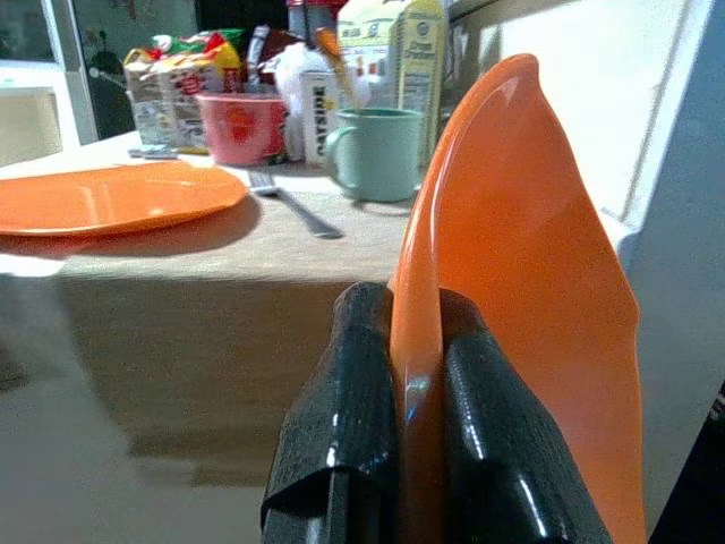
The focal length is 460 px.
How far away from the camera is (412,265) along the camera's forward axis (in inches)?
2.99

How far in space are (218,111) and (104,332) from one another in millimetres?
347

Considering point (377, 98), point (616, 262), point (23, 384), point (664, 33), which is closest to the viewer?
point (616, 262)

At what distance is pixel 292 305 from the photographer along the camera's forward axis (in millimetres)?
288

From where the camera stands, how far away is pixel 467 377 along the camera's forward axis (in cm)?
6.4

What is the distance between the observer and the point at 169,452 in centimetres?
34.8

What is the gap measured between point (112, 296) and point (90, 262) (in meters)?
0.030

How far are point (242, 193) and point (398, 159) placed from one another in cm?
14.4

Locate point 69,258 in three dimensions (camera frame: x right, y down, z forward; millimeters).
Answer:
(-190, -9, 293)

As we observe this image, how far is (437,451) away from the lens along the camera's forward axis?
6.4 cm

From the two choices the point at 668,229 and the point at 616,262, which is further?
the point at 668,229

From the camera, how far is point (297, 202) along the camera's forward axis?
0.431 m

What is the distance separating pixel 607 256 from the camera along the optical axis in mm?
206

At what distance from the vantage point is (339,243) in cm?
34.2

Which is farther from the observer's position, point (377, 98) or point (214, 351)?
point (377, 98)

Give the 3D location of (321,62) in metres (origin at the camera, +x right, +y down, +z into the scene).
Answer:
(-0.052, -0.239, 0.525)

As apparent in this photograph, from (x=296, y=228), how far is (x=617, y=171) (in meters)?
0.229

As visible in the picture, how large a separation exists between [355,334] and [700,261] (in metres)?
0.285

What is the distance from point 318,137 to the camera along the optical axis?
548mm

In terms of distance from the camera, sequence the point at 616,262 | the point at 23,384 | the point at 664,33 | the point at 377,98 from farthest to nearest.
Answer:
the point at 377,98
the point at 23,384
the point at 664,33
the point at 616,262

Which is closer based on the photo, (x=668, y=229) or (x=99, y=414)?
(x=668, y=229)

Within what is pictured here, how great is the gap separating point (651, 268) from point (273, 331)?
9.26 inches

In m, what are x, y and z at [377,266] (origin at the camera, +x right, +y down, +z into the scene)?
(0.007, -0.004, 0.303)
